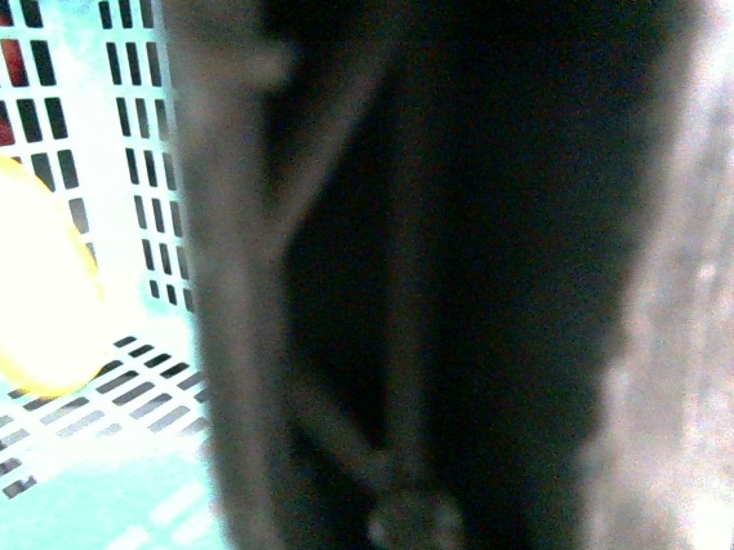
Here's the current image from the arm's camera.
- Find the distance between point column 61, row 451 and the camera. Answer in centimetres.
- 24.4 cm.
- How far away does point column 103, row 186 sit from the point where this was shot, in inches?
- 11.8 in.
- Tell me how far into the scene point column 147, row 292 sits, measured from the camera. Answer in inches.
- 12.7 in.
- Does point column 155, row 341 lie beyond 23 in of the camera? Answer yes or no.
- No.
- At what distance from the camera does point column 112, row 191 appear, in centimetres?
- 30.3 cm.
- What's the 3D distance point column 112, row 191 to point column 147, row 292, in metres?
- 0.063 m.
